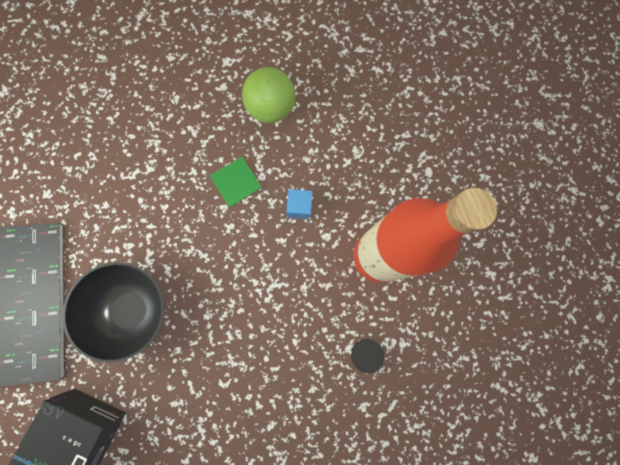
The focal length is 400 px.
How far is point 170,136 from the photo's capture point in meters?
0.593

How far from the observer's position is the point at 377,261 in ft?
1.484

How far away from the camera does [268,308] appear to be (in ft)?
1.833

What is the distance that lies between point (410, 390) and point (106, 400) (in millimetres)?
405

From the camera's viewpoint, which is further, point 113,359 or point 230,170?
point 230,170

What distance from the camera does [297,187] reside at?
1.939 ft

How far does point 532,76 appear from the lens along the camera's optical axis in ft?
2.116

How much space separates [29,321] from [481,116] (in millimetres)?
709

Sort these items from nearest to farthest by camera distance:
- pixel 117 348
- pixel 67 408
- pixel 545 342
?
pixel 67 408 → pixel 117 348 → pixel 545 342

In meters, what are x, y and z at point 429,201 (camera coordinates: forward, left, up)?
(0.385, -0.115, 0.030)

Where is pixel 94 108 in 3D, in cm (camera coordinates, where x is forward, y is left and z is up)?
(59.4, 31.9, 18.4)

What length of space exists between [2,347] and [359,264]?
0.477 metres

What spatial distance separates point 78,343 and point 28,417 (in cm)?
13.0

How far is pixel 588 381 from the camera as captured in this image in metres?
0.567

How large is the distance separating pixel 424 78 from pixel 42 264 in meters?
0.618

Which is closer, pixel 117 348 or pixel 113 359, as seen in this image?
pixel 113 359

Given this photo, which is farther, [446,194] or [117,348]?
[446,194]

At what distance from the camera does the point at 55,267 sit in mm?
540

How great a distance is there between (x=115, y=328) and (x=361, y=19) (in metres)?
0.591

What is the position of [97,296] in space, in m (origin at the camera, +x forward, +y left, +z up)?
(0.535, 0.283, -0.085)

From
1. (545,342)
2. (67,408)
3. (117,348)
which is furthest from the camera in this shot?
(545,342)

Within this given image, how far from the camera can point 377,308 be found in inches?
22.34

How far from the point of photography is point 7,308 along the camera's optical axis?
1.730ft
